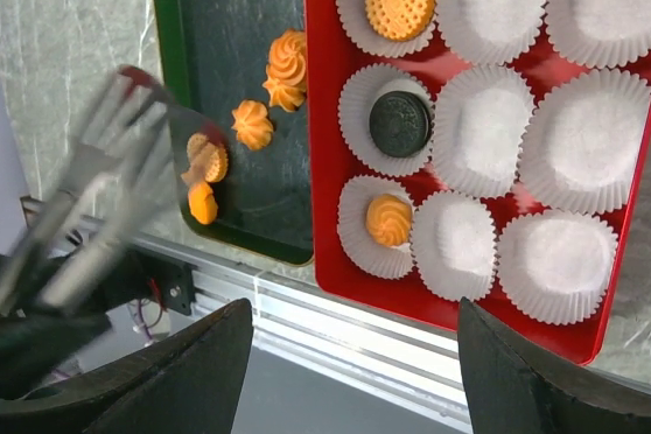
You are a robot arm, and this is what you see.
> Is the red tray at (x=334, y=57) in line with the gripper's direction of pointing to within 2.3 centimeters? Reply YES or NO.
NO
> Would a straight-line move of 50 centimeters from the gripper's fingertips be too short to reach the black cookie at (x=399, y=116)? Reply YES or NO.
NO
> For reaching the dark tray at (x=217, y=22), does the black cookie at (x=399, y=116) go up or down in the picture?
up
> The dark tray at (x=217, y=22) to the right of the gripper? Reply YES or NO.
NO
> Give the sideways direction in the photo in which the orange cookie at (x=399, y=2) must be moved to align with the gripper.
left
> With respect to the black cookie at (x=399, y=116), does the orange cookie at (x=399, y=2) appear down or up in the frame?
up
> Will the fingertips go beyond the orange cookie at (x=399, y=2) if the gripper is pushed forward 19 centimeters? Reply YES or NO.
NO
